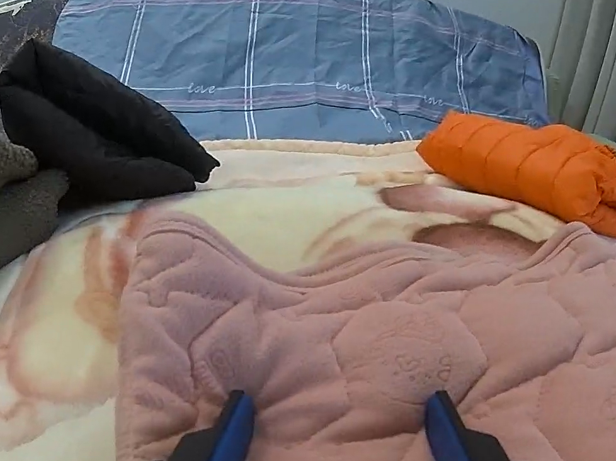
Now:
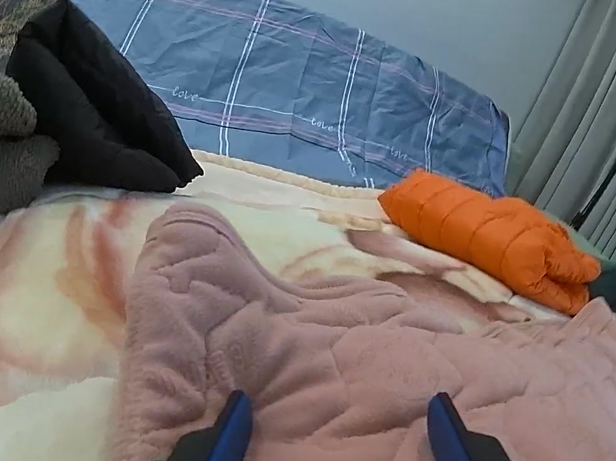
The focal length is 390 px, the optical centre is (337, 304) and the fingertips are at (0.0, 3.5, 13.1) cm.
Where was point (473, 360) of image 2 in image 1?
[515, 327]
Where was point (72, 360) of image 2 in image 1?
[93, 383]
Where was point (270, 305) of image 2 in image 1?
[262, 303]
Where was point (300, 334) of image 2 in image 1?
[295, 330]
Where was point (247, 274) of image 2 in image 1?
[230, 275]
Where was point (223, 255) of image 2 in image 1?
[200, 259]
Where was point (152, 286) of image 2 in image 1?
[133, 303]
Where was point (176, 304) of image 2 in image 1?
[156, 318]
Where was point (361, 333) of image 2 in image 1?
[369, 316]
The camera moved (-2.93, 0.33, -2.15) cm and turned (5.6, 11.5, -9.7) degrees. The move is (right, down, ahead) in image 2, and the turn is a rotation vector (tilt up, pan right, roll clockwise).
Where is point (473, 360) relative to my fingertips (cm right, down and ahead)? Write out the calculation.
In image 1: (515, 327)
Lens distortion: large, but it has little effect on this depth
Corrected for the turn = (515, 327) rotated by (-5.6, -11.5, 9.7) degrees = (420, 385)
Parallax in x = 420 − 473 = -53 px
Pixels from centre = 420 − 337 = 83 px
Depth = (focal length × move right − pixels from centre × move ahead) / parallax = (390 × (-2.93) − 83 × (-2.15)) / (-53) = (-1142.7 − (-178.45)) / (-53) = -964.25 / (-53) = 18.2 cm
Right of the camera ≈ 6.7 cm
Down from the camera ≈ 2.8 cm
From the fingertips = (right, down, depth) − fingertips = (6.7, 2.8, 18.2) − (0.0, 3.5, 13.1) = (6.7, -0.7, 5.1) cm
Would closing now pinch that exact spot? no
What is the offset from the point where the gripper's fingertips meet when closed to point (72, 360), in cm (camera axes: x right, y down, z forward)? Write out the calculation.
In image 1: (93, 383)
Lens distortion: large, but it has little effect on this depth
Corrected for the turn = (93, 383) rotated by (-5.6, -11.5, 9.7) degrees = (-57, 382)
Parallax in x = -57 − 72 = -129 px
Pixels from centre = -57 − 337 = -394 px
Depth = (focal length × move right − pixels from centre × move ahead) / parallax = (390 × (-2.93) − (-394) × (-2.15)) / (-129) = (-1142.7 − 847.1) / (-129) = -1989.8 / (-129) = 15.4 cm
Right of the camera ≈ -12.8 cm
Down from the camera ≈ 2.7 cm
From the fingertips = (right, down, depth) − fingertips = (-12.8, 2.7, 15.4) − (0.0, 3.5, 13.1) = (-12.8, -0.8, 2.3) cm
Would closing now pinch that exact spot? no
